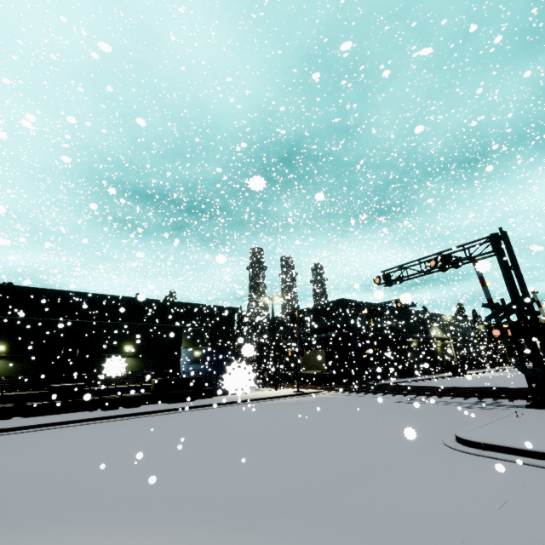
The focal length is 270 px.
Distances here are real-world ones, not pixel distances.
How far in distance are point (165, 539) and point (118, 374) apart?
4.08m

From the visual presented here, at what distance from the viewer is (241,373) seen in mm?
1017

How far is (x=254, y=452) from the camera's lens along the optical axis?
28.5 feet

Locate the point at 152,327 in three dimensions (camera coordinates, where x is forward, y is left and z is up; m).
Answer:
(24.92, 10.94, -5.02)

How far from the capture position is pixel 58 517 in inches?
205

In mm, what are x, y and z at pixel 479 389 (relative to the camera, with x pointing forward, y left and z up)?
(20203, -15310, -8681)

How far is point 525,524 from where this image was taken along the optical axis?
170 inches

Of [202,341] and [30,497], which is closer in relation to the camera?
[30,497]

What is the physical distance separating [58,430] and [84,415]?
3189mm

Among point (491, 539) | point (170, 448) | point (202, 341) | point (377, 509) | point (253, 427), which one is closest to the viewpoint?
point (491, 539)

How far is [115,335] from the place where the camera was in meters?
23.0

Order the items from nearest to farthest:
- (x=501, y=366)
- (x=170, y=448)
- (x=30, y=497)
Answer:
1. (x=30, y=497)
2. (x=170, y=448)
3. (x=501, y=366)

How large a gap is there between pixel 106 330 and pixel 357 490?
23100mm

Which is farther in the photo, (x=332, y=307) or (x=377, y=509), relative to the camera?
(x=332, y=307)

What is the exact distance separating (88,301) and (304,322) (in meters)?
28.9

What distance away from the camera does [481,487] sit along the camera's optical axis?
5645 millimetres

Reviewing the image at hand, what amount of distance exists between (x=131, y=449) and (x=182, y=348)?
25175mm

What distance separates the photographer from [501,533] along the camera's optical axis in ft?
13.6

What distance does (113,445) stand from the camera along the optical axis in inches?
405

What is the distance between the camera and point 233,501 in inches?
218

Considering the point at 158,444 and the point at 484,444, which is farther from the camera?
the point at 158,444

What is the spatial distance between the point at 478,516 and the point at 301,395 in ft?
68.8

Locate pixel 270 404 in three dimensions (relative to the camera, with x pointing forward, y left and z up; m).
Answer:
(19.72, 0.15, -9.58)
